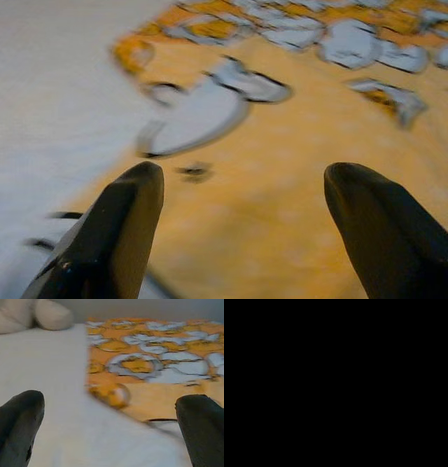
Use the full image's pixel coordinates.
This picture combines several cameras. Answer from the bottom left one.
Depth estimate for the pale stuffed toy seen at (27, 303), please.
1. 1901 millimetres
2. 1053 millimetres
2. 1053 millimetres
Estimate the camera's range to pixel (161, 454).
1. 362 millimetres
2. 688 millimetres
1. 362 millimetres
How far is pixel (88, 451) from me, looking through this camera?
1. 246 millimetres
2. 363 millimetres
2. 363 millimetres
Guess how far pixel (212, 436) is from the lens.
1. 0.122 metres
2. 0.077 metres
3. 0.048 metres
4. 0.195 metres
2. 0.077 metres
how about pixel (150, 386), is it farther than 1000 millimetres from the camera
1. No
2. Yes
1. No
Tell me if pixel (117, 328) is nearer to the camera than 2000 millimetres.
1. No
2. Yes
2. Yes
